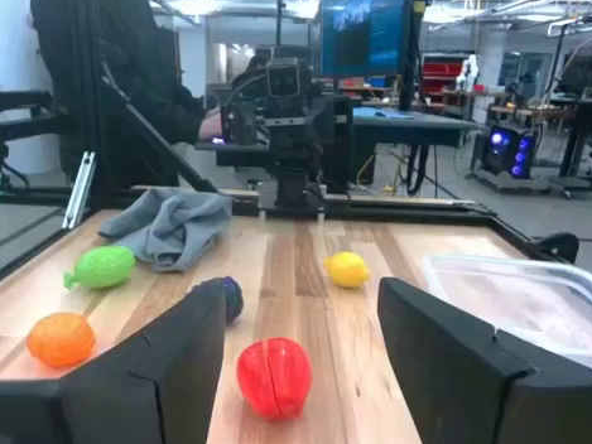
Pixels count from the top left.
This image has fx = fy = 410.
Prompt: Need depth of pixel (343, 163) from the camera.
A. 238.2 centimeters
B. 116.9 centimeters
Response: B. 116.9 centimeters

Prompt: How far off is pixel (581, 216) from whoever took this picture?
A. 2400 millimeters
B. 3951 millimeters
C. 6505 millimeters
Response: B. 3951 millimeters

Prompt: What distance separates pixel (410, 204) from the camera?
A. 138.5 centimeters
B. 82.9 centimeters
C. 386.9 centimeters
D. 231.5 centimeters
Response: B. 82.9 centimeters

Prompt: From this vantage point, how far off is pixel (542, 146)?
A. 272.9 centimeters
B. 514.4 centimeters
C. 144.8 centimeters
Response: B. 514.4 centimeters

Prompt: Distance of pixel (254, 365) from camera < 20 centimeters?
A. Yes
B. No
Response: B. No

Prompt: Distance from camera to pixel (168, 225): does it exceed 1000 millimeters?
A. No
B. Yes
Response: A. No

